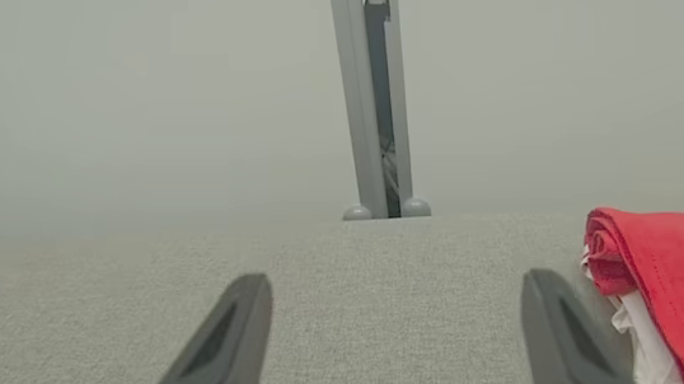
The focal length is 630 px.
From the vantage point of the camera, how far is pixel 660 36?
0.710 metres

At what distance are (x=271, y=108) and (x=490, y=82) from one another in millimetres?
268

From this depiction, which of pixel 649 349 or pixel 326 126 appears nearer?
pixel 649 349

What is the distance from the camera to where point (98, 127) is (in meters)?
0.816

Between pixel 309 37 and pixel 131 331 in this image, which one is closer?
pixel 131 331

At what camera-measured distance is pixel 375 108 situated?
2.599 feet

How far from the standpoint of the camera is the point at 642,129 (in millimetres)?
751

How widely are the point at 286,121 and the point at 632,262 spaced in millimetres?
561

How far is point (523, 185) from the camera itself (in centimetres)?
79.5

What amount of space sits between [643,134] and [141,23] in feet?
2.029

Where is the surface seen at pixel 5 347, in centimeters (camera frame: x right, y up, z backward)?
(-21.9, -10.2, -42.0)

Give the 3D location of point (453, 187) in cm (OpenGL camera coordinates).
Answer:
(14.4, 0.6, -80.6)

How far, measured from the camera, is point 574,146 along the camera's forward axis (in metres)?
0.770

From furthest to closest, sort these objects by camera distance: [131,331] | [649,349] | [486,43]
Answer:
[486,43] > [131,331] > [649,349]

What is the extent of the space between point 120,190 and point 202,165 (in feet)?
0.385

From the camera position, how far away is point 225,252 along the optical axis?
49.4cm

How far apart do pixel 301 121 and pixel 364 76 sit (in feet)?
0.310

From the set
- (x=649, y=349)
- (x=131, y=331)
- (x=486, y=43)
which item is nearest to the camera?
(x=649, y=349)

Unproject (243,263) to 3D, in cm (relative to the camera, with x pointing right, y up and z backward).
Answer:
(-7.3, -5.3, -46.8)

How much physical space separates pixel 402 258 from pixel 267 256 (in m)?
0.105

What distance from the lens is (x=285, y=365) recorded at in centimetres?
34.4

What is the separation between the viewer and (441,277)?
404mm
